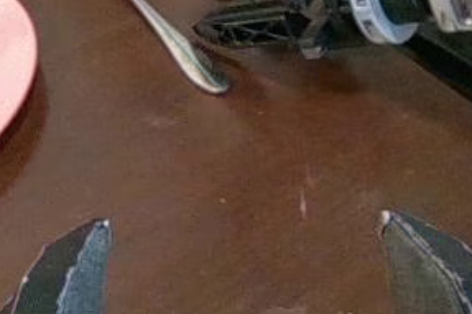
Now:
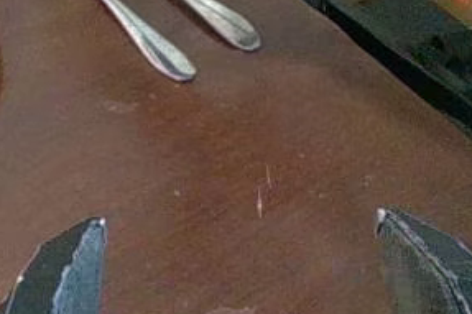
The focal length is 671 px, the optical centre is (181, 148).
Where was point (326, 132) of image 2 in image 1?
[363, 131]
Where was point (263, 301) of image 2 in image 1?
[314, 300]
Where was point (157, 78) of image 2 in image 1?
[195, 91]
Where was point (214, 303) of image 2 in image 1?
[267, 304]
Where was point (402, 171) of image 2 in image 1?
[440, 165]
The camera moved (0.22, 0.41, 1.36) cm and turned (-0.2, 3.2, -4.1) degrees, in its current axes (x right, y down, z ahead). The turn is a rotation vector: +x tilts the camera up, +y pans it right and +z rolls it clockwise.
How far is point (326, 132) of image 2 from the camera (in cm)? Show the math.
Match in image 1: (363, 131)
Lens distortion: small
With the camera's turn undone = (363, 131) rotated by (0.2, -3.2, 4.1) degrees = (324, 140)
Parallax in y = 140 - 132 = 8 px, too small to triangulate
Estimated depth ≈ 32.0 cm
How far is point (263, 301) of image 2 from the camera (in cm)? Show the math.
Match in image 1: (314, 300)
Lens distortion: small
With the camera's turn undone = (314, 300) rotated by (0.2, -3.2, 4.1) degrees = (264, 304)
Parallax in y = 304 - 301 = 3 px, too small to triangulate
Estimated depth ≈ 25.7 cm
